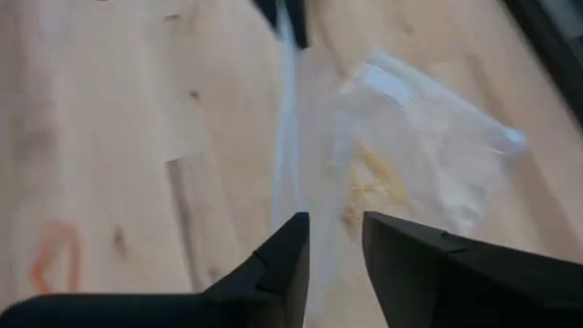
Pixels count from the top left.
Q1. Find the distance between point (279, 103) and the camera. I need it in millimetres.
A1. 305

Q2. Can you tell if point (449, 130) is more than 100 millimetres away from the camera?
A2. Yes.

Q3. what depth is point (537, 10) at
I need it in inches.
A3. 11.8

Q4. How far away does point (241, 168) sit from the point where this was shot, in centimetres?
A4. 28.8

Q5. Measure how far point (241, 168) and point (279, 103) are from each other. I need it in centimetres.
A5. 7.0

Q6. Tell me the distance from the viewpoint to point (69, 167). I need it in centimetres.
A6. 30.0

